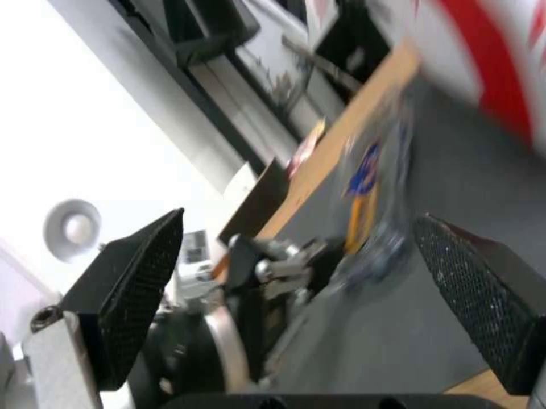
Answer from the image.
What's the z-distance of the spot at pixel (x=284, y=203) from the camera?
732 millimeters.
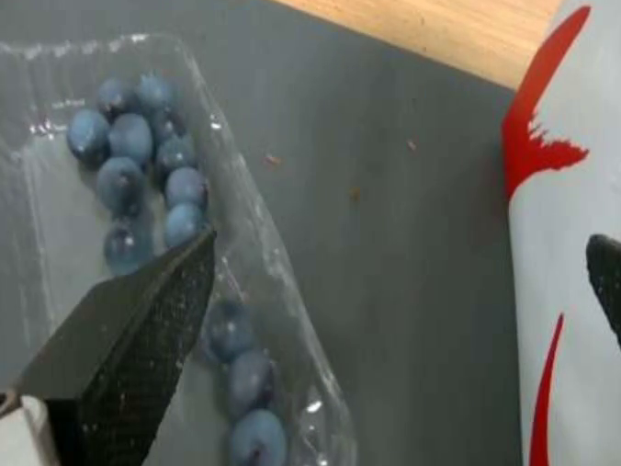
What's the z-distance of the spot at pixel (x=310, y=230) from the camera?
232 millimeters.
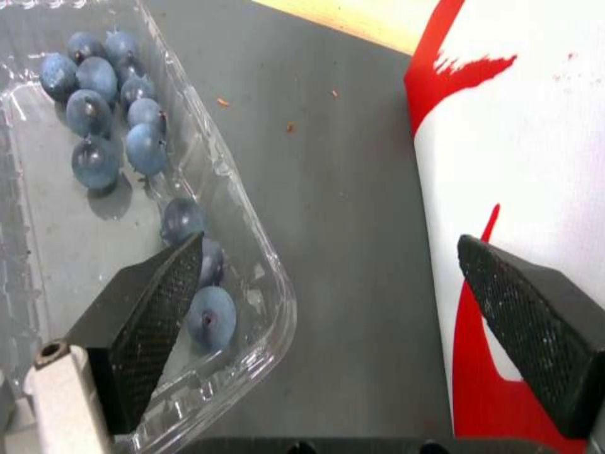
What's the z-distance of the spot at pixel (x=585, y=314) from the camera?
74 millimeters.
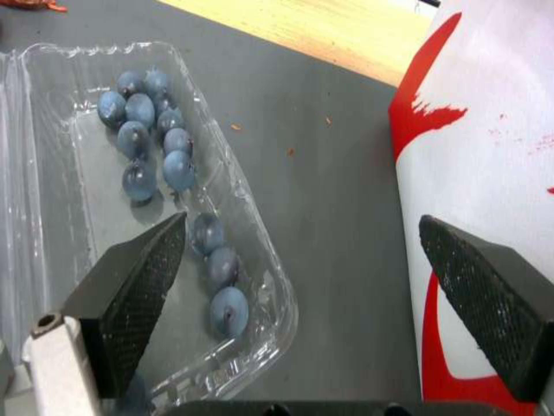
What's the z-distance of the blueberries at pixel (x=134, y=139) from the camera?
179 millimeters.
